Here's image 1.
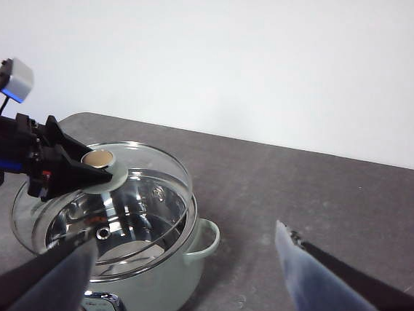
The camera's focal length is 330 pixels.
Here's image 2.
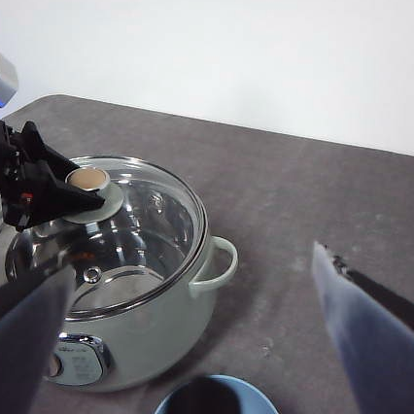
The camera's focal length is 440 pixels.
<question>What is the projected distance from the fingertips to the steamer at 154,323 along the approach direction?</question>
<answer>21.7 centimetres</answer>
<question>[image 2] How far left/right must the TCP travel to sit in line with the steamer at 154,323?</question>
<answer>3.8 centimetres to the left</answer>
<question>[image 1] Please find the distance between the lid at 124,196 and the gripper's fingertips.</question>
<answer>42.8 centimetres</answer>
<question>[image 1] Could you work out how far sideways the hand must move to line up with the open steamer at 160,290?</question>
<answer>3.5 centimetres to the left</answer>
